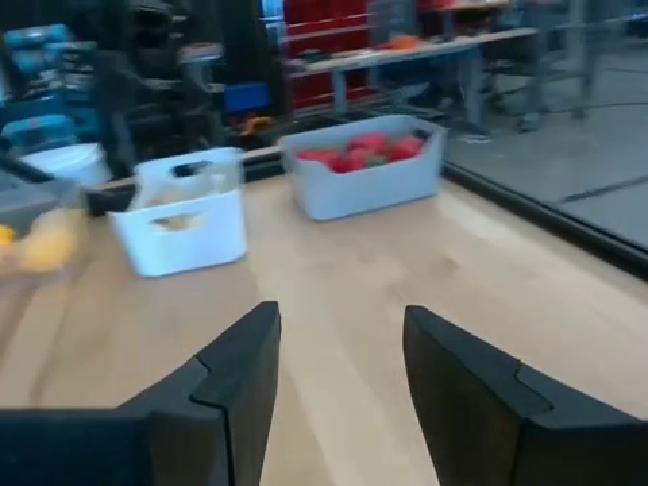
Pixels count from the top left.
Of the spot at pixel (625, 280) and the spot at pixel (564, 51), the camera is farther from the spot at pixel (564, 51).
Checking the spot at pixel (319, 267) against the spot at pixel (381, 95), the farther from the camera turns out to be the spot at pixel (381, 95).
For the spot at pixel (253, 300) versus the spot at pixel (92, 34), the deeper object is the spot at pixel (92, 34).
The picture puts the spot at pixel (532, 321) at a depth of 34.1cm.
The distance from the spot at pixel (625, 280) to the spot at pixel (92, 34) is 58.4cm.
